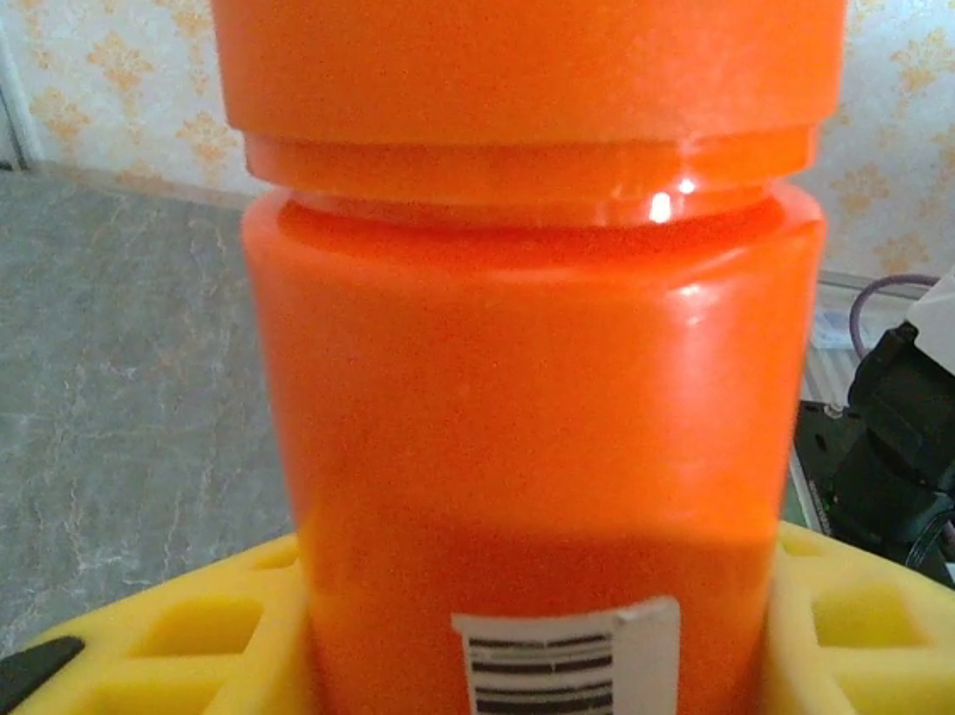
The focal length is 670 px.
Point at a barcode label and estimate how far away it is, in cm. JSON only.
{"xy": [609, 663], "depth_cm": 5.7}
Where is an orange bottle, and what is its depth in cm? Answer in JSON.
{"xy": [534, 260], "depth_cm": 4.6}
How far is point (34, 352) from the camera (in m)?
0.44
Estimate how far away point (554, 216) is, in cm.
4.7
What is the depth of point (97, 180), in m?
0.69
